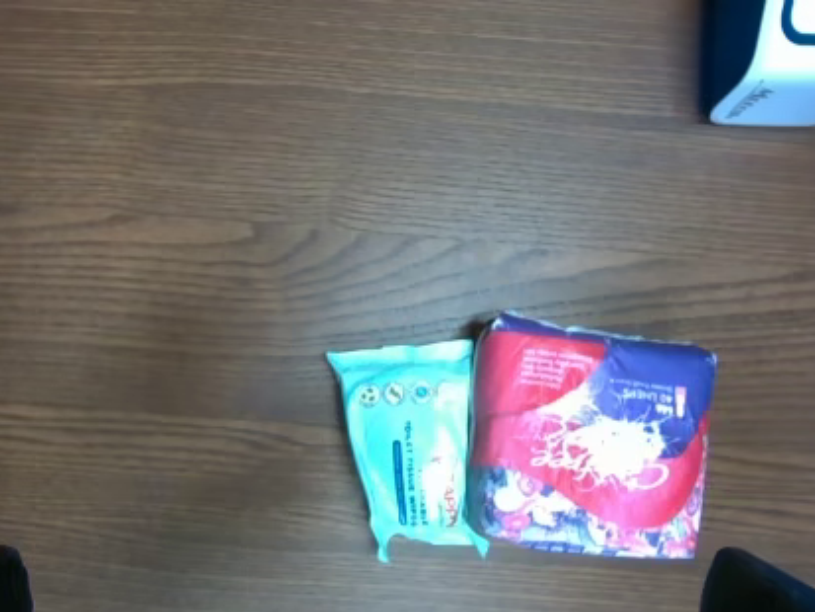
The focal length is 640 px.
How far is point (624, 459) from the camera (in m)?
0.345
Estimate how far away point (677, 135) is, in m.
0.415
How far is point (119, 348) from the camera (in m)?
0.396
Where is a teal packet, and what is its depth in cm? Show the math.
Pixel: (405, 382)
Endpoints: (400, 345), (415, 538)
Apparent size = sqrt((415 - 400)^2 + (538 - 345)^2) = 194 px
True size: about 11.5 cm
Distance = focal length * true size / apparent size = 640 * 11.5 / 194 = 37.9 cm
